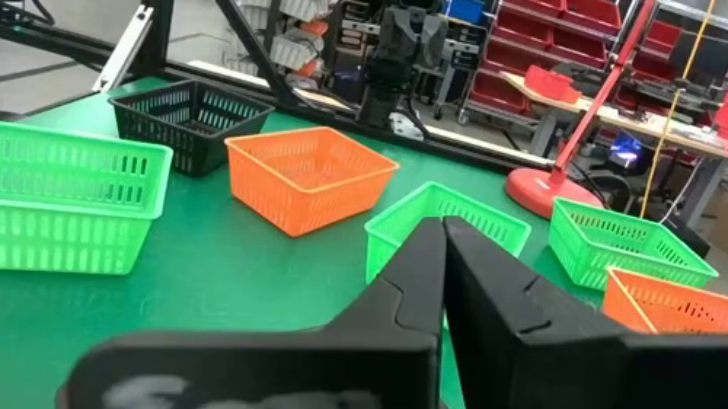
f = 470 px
Which way the orange-red basket at <302, 197> moves to reach the black basket at <190, 114>, left or right in the image: left.
Centring the green basket at <34, 216> horizontally in the photo means moving it to the right.
Camera depth of the green basket at <34, 216> relative to the black basket at <190, 114>: closer.
Vertical direction of the green basket at <34, 216> from the black basket at <190, 114> in the frame: down
The orange-red basket at <302, 197> is the target; the vertical direction the black basket at <190, 114> needs to travel in the image is down.
the depth move for the orange-red basket at <302, 197> to reach the green basket at <34, 216>, relative to the camera, is closer
